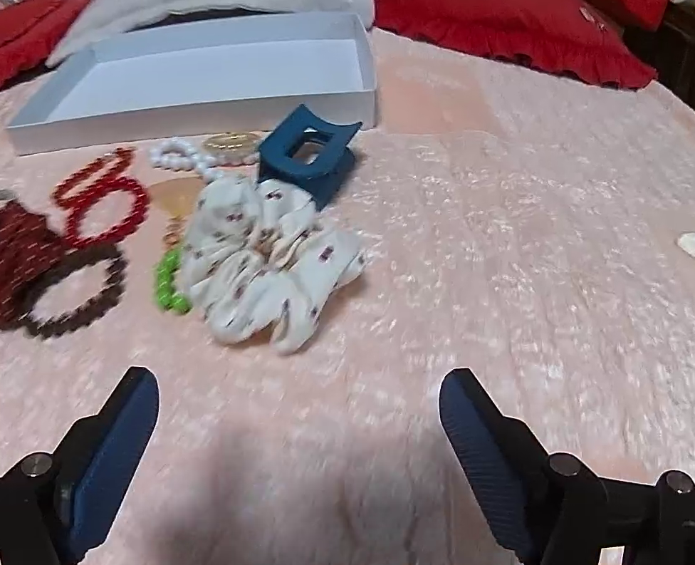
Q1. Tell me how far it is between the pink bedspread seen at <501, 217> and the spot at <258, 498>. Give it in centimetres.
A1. The distance is about 21.4 cm.

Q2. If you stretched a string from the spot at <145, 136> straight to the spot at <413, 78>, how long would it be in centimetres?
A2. It comes to 25.2 cm.

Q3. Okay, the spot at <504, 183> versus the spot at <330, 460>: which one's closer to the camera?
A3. The spot at <330, 460> is closer to the camera.

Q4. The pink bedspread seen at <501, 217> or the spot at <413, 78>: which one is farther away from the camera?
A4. The spot at <413, 78> is farther.

